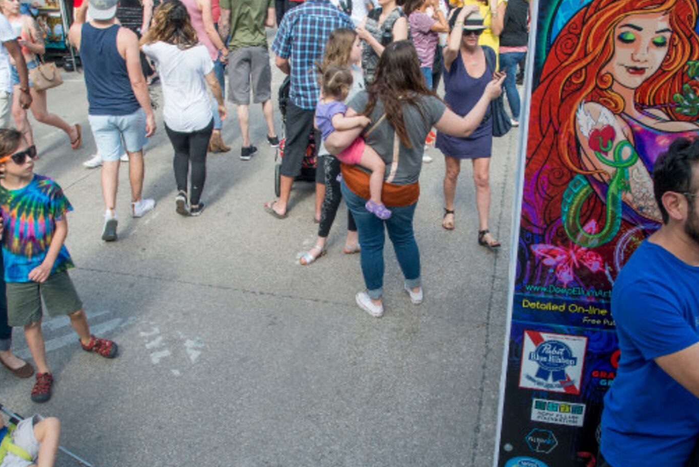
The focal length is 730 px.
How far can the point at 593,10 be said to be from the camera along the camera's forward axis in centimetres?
227

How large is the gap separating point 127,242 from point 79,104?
4837mm

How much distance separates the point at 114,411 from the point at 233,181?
3.61 metres

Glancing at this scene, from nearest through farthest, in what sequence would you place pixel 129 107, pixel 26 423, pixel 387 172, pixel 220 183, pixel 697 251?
pixel 697 251 < pixel 26 423 < pixel 387 172 < pixel 129 107 < pixel 220 183

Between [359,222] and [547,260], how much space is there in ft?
6.60

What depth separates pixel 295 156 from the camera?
6320mm

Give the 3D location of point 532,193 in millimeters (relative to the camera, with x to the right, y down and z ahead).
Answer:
(652, -140, 2590)

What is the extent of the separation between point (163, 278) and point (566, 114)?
374cm

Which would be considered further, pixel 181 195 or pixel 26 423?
pixel 181 195

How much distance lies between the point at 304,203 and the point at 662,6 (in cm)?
478

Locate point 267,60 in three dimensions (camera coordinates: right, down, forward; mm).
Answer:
(-844, -1780, 7610)

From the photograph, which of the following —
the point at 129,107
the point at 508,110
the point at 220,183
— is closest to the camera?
the point at 129,107

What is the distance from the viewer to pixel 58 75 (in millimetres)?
8046

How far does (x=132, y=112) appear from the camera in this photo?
586 centimetres

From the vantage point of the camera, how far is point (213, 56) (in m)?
8.42

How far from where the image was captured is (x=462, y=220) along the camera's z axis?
20.8 ft

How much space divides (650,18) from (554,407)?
1.55 meters

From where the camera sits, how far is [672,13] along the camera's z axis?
2237 mm

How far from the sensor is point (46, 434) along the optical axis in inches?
117

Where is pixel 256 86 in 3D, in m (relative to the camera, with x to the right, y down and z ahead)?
(-0.97, -1.55, 7.80)

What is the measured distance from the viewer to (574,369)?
113 inches

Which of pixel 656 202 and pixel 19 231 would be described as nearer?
pixel 656 202

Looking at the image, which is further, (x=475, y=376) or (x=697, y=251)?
(x=475, y=376)
